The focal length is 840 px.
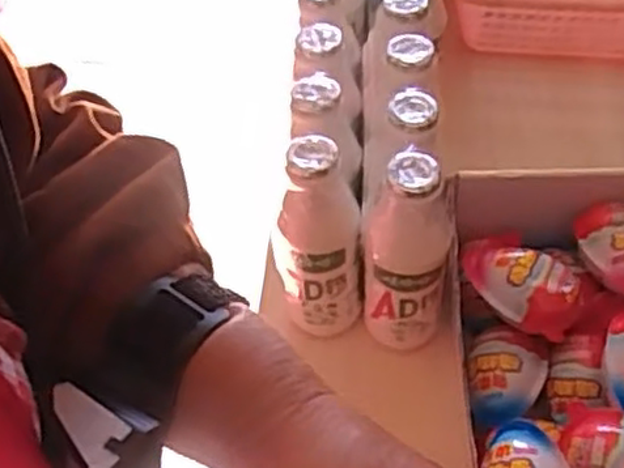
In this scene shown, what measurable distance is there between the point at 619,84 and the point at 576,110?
0.175 feet

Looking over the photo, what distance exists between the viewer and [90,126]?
0.372 meters

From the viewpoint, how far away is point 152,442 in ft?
1.022

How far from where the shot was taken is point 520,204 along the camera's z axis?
53.2cm

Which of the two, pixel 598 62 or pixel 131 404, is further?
pixel 598 62

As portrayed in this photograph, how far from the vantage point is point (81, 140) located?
0.369 m

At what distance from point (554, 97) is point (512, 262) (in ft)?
0.827

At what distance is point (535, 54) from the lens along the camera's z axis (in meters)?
0.721

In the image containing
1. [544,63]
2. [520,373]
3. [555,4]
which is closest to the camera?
[520,373]

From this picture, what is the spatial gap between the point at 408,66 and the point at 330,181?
0.331 ft

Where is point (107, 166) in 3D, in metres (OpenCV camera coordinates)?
(-0.085, -0.028, 0.353)

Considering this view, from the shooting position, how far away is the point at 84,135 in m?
0.370

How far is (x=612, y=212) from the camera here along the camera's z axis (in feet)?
1.700

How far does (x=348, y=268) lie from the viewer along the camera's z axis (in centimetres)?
50.9

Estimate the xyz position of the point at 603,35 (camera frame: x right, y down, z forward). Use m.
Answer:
(0.248, -0.168, 0.718)

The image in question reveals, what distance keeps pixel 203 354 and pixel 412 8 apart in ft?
1.019

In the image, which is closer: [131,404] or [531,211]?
[131,404]

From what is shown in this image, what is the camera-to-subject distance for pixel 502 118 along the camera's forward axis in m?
0.679

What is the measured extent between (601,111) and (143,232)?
46.2 cm

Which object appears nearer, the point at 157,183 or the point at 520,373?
the point at 157,183

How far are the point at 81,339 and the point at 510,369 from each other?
0.856ft

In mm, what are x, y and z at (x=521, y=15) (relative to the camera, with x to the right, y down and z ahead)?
(168, -176, 677)

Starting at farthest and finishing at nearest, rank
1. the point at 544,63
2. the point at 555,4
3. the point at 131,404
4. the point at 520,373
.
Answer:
the point at 544,63, the point at 555,4, the point at 520,373, the point at 131,404
